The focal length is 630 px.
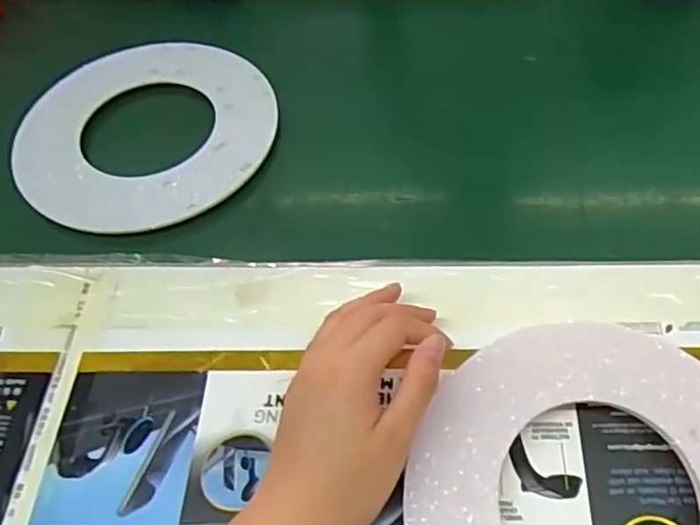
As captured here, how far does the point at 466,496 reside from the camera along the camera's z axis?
1.058 feet

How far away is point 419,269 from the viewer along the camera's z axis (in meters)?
0.427

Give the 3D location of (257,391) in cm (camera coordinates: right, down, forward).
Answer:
(-5.3, 7.5, 38.5)

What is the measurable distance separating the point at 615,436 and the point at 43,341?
13.73 inches

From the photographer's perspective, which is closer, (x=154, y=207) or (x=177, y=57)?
(x=154, y=207)

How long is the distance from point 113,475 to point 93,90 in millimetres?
303

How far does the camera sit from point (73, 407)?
39.9cm

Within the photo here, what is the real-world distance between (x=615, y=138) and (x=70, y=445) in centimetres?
57.8

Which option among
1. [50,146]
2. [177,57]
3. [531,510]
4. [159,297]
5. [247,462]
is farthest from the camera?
[177,57]

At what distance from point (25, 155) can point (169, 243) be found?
0.448 feet

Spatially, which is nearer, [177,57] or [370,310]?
[370,310]

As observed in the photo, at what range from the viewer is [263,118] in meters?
0.505

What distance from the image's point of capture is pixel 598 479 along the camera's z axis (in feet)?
1.098

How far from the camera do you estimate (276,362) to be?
39.8 cm

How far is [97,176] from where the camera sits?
487mm

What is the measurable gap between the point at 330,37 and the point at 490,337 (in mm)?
331

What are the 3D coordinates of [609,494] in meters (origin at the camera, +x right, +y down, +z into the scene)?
(0.139, 0.124, 0.330)

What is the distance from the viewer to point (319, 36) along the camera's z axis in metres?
0.566

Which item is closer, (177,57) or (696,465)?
(696,465)

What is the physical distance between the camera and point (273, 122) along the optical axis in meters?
0.505

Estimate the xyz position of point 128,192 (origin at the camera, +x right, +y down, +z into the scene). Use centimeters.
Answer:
(-15.6, -5.1, 47.3)

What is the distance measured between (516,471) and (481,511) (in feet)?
0.121

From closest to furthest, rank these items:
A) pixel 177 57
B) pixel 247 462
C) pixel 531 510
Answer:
pixel 531 510
pixel 247 462
pixel 177 57
